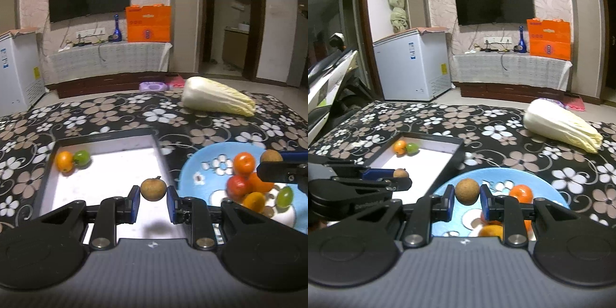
(1) Verify: the spot at pixel [583, 157] has smaller depth from the camera than the blue flowered plate seen at [546, 184].
Solution: no
(2) Looking at this photo, what's the depth of the round brown fruit seen at [466, 193]? I need it in inches. Just the number.
Solution: 5.4
(3) What is the distance between the camera and the spot at pixel [317, 164]? I need it in inches. Just the number.
Solution: 6.0
(4) Find the distance between the round brown fruit seen at [466, 193] and the spot at pixel [583, 157]. I need it in inches. Just the number.
Solution: 13.0
